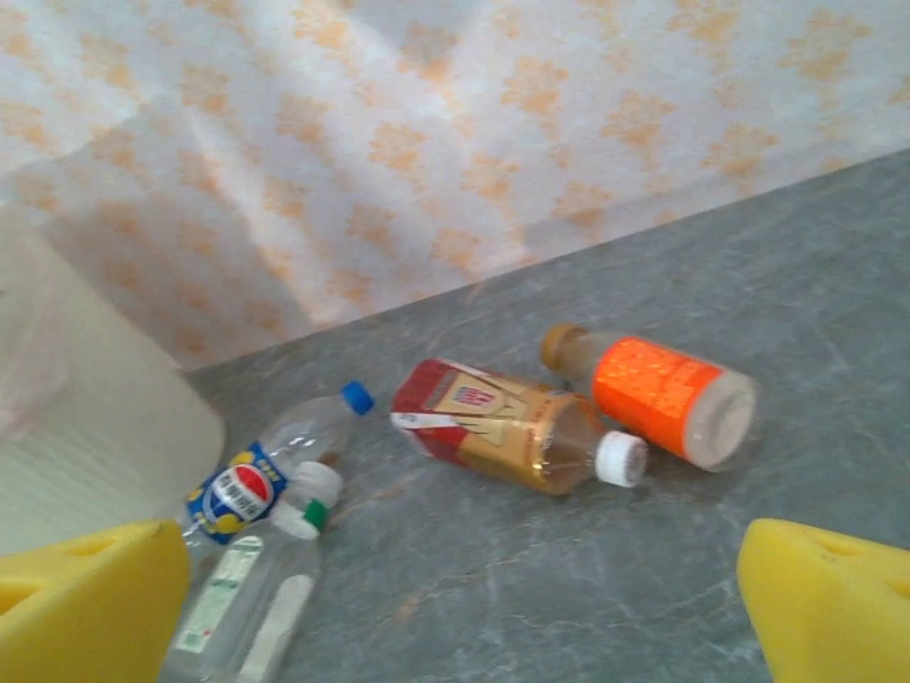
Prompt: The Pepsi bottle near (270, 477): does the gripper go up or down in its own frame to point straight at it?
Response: down

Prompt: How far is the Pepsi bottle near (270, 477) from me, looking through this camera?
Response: 45.4 cm

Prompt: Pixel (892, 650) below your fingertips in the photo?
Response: yes

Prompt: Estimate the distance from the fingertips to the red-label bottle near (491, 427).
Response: 26.2 cm

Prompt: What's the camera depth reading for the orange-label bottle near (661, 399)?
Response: 31.3 cm

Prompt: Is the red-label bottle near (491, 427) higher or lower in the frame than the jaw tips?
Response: higher

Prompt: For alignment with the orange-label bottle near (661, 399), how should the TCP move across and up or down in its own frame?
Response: right 11.3 cm, down 9.6 cm

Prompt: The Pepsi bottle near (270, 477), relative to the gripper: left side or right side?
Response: left

